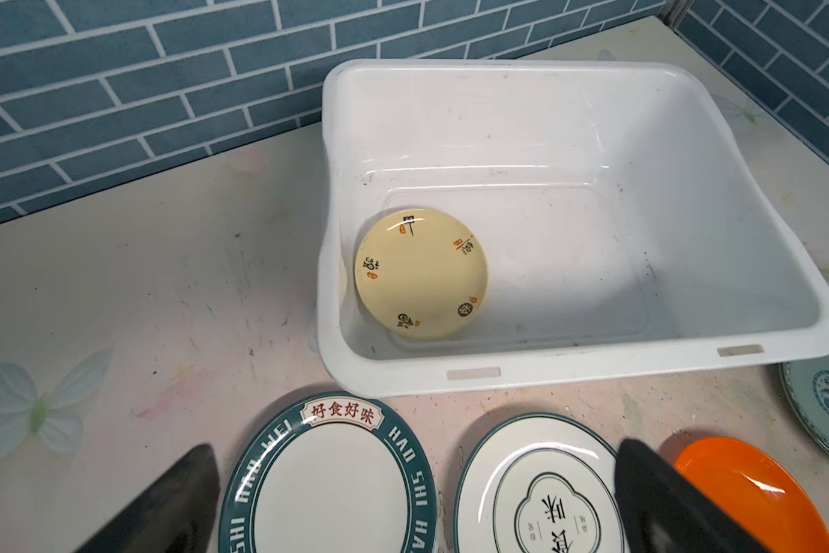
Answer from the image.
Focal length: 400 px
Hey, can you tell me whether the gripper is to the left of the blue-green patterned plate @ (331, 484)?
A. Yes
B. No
B
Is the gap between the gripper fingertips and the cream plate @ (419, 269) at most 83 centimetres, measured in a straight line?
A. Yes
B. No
A
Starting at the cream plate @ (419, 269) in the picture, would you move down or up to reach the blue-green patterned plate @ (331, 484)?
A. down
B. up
A
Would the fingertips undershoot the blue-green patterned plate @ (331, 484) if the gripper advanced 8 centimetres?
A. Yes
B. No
A
